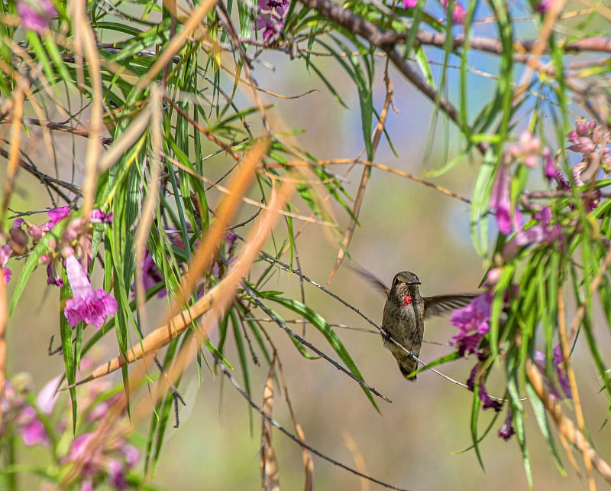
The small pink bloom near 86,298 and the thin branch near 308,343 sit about 14.5 cm from each other.
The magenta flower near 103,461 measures 4.6 cm across.
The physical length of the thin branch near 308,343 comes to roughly 12.1 cm.
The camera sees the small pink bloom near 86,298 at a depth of 61.0 cm.
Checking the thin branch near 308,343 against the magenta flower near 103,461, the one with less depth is the thin branch.
